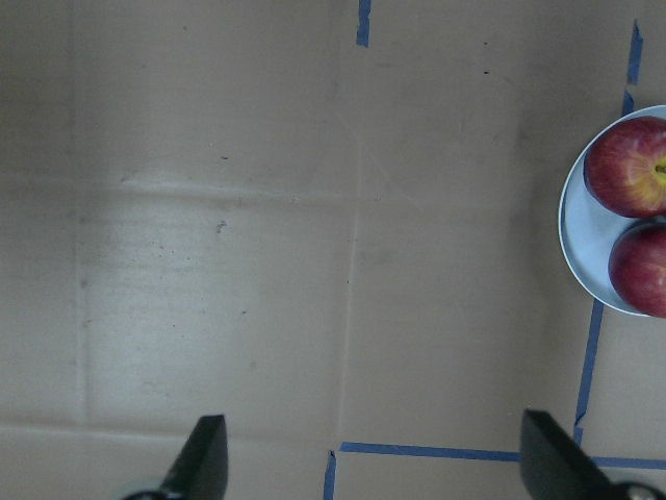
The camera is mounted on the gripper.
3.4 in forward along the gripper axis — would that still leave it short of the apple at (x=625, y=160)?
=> Yep
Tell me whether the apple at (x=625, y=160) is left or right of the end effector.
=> Should be right.
